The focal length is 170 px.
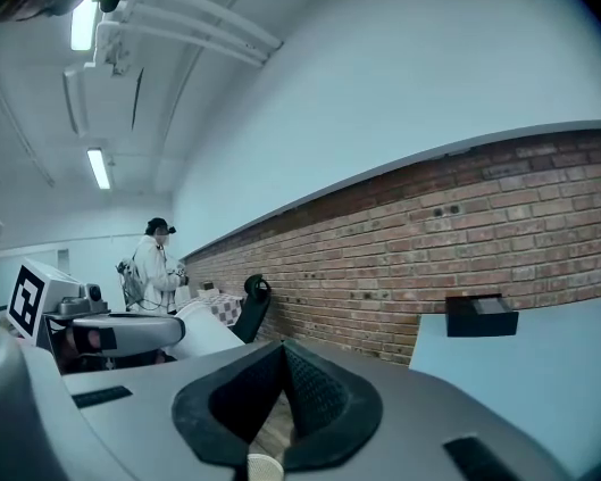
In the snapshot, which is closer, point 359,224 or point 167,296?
point 359,224

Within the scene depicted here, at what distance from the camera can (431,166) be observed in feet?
2.146

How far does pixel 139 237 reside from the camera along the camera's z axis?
2.830 metres

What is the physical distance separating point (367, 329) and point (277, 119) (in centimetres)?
142.8

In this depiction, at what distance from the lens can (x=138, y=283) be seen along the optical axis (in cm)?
104.0

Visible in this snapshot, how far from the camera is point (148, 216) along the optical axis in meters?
3.028

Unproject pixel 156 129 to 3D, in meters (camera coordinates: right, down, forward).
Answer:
(-1.987, -1.653, 1.739)

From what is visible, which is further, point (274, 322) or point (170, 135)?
point (170, 135)

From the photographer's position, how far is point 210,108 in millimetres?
1764

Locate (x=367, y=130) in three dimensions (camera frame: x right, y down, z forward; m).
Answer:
(0.307, -0.497, 0.695)

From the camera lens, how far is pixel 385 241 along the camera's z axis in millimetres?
809

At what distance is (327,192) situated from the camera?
929 millimetres

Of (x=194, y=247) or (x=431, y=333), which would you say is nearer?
(x=431, y=333)

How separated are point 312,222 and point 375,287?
53.3 centimetres

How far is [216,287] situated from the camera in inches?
86.47

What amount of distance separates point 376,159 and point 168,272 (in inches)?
66.75

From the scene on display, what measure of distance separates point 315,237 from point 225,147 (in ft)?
4.406

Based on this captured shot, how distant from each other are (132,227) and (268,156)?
379.9 centimetres

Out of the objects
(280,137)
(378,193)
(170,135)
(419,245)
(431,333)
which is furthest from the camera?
(170,135)

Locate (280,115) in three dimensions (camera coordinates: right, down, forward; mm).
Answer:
(-122, -855, 1037)

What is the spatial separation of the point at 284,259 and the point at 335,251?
43.1 cm

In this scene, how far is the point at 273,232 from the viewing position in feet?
4.394

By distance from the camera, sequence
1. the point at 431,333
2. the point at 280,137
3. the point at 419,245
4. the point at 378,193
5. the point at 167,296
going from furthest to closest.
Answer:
1. the point at 167,296
2. the point at 280,137
3. the point at 378,193
4. the point at 419,245
5. the point at 431,333
